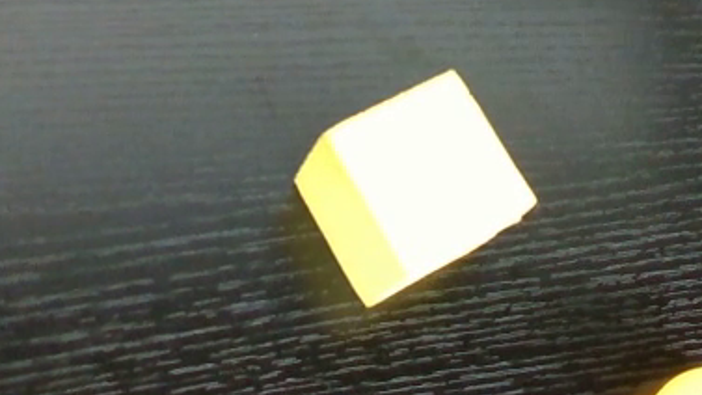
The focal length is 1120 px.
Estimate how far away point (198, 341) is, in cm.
25.6
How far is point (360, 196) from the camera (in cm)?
24.2
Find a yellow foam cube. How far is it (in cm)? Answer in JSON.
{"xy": [408, 183], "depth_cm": 24.4}
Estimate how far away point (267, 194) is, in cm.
27.5
